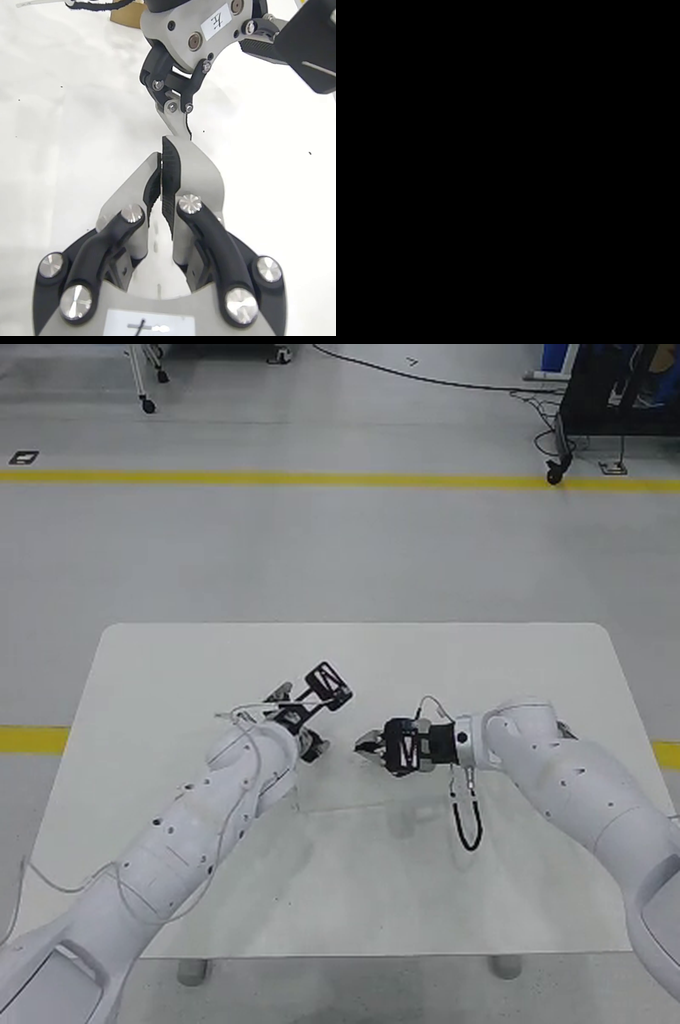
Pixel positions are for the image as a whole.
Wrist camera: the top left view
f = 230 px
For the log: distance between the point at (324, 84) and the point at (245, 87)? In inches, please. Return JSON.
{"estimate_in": 8.0}
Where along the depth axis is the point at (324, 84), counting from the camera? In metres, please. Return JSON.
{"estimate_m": 0.099}
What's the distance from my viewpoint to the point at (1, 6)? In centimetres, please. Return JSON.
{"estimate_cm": 20.8}
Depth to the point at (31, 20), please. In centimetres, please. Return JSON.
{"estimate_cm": 21.4}
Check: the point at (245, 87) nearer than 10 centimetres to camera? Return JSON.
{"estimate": false}
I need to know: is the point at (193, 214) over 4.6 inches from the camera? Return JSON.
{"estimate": false}
